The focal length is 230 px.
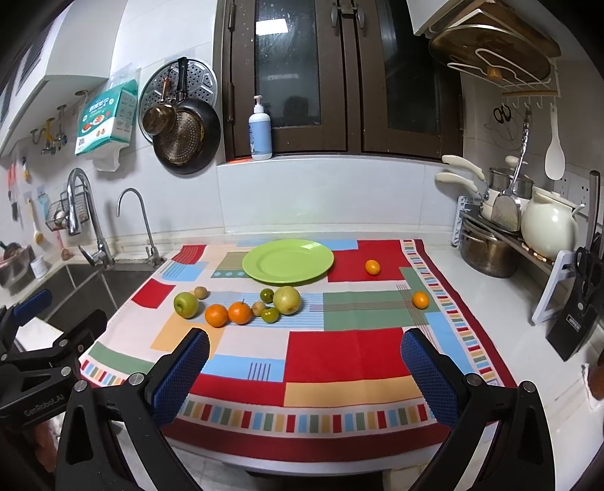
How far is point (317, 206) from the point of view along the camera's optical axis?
63.2cm

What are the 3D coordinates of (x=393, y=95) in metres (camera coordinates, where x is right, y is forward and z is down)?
(0.262, 0.528, -0.489)

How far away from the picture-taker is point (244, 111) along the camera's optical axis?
566 millimetres

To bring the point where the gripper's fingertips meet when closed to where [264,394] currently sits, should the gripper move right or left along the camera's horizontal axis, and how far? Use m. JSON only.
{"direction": "left", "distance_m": 0.053}

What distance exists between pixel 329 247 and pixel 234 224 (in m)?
0.285

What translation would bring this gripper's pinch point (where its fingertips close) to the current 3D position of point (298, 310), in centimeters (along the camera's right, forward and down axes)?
(-1.4, 28.6, 5.5)

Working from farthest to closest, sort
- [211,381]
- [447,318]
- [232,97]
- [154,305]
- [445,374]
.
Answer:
1. [232,97]
2. [154,305]
3. [447,318]
4. [211,381]
5. [445,374]

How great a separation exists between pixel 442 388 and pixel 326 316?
1.102 ft

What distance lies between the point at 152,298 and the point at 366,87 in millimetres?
788

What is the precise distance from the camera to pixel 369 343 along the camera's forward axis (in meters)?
0.334

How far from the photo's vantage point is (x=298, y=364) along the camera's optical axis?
0.305 metres

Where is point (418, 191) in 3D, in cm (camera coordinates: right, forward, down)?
(32.5, 59.5, -19.7)

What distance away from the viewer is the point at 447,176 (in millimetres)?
528

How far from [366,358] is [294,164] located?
493 millimetres

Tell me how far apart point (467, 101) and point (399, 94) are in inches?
9.61

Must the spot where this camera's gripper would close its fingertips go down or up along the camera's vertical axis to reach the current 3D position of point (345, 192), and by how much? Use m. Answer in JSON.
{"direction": "up", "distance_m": 0.220}

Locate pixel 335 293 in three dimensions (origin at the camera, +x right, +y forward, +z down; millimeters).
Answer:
(60, 457, 66)

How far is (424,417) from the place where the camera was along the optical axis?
0.207 metres

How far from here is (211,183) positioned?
1.991 feet

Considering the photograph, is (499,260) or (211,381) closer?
(211,381)

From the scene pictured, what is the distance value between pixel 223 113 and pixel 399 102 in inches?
20.74

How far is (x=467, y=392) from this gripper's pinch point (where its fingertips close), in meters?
0.092

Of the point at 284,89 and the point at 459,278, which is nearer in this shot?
the point at 459,278

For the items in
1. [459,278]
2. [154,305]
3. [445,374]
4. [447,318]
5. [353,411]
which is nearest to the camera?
[445,374]

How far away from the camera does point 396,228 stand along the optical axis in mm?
642

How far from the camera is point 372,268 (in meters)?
0.501
